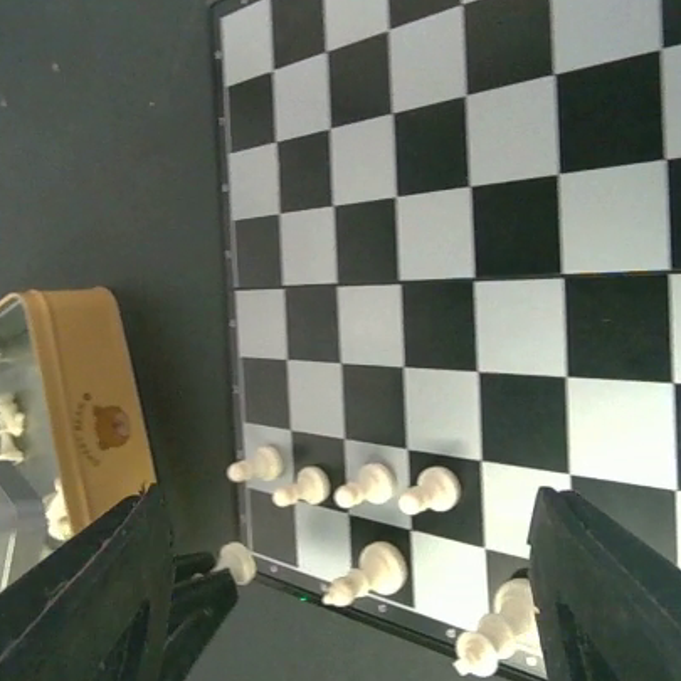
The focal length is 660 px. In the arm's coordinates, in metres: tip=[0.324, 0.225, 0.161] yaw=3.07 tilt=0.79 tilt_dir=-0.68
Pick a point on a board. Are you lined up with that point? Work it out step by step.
Board: pixel (549, 142)
Where the gripper would land if it went straight down: (633, 396)
Offset right in the picture ≈ -0.026 m
Offset up in the picture ≈ 0.079 m
Picture right, in the arm's axes = (cos(yaw), sin(yaw)) = (cos(3.07), sin(3.07)) = (-0.997, 0.072)
Picture up, in the arm's axes = (-sin(yaw), cos(yaw)) = (-0.072, -0.997)
Move = offset right * picture right + offset up * picture up = -0.026 * (-0.997, 0.072) + 0.079 * (-0.072, -0.997) = (0.020, -0.081) m
Target = tip + move = (0.324, 0.225) + (0.020, -0.081) = (0.344, 0.144) m
Distance to move = sqrt(0.020^2 + (-0.081)^2) = 0.083 m
Lined up (within 0.02 m)? 0.083 >= 0.02, so no
